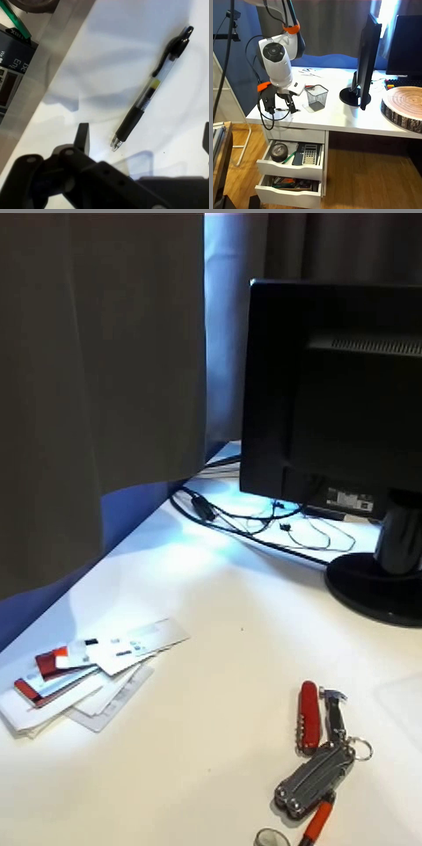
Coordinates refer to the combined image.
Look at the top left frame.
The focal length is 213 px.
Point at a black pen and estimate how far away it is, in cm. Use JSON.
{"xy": [132, 120], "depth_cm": 21.5}
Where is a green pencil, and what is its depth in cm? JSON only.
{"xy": [15, 20], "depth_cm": 34.5}
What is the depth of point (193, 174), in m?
0.343
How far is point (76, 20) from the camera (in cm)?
17.0
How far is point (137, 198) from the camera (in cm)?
7.4
